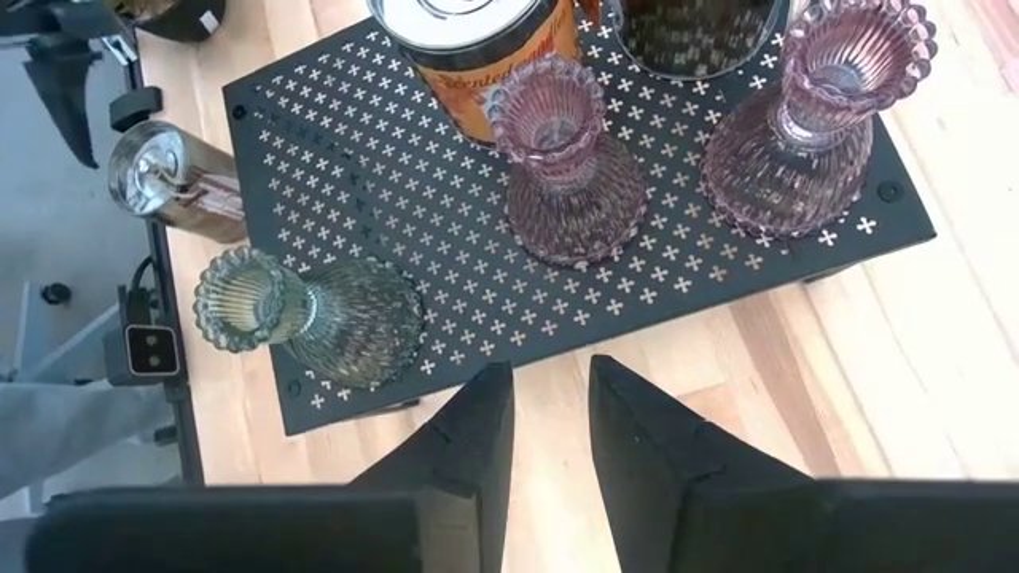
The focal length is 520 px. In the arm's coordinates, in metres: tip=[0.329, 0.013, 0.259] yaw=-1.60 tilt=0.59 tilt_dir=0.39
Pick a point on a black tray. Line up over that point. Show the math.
Black tray: pixel (370, 183)
Going straight down, the gripper lands at: (605, 379)
Offset right in the image ~ -0.125 m
Offset up in the image ~ 0.106 m
Image right, in the arm's axes = (cos(yaw), sin(yaw)) = (cos(-1.60), sin(-1.60)) = (-0.029, -1.000)
Image up, in the arm's axes = (-sin(yaw), cos(yaw)) = (1.000, -0.029)
Move = offset right * image right + offset up * image up = -0.125 * (-0.029, -1.000) + 0.106 * (1.000, -0.029) = (0.110, 0.122) m
Target = tip + move = (0.329, 0.013) + (0.110, 0.122) = (0.439, 0.135) m
Distance to move = sqrt(0.110**2 + 0.122**2) = 0.164 m
Lined up before moving (within 0.02 m)? 0.164 >= 0.02, so no
